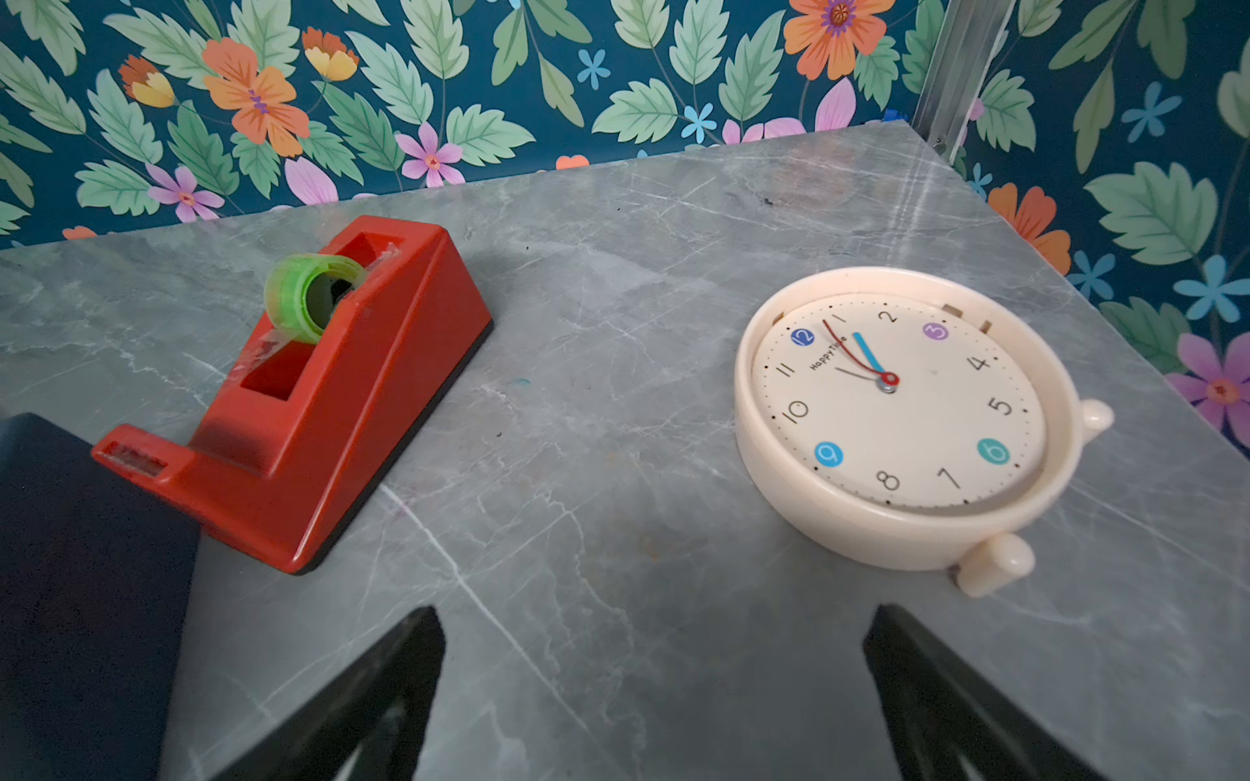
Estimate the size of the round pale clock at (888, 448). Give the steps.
Real span ≈ 12.0 cm
Edge pixels: (833, 550), (974, 291)
Apparent span = √((974 - 833)² + (550 - 291)²) = 295 px
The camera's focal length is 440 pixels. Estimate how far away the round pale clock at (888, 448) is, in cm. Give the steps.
Distance = focal length · real span / apparent span = 440 · 12.0 / 295 = 17.9 cm
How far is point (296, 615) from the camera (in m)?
0.175
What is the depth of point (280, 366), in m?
0.193
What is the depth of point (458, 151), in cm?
39.3
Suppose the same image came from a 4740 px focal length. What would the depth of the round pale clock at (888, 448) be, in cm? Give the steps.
Distance = focal length · real span / apparent span = 4740 · 12.0 / 295 = 192.8 cm
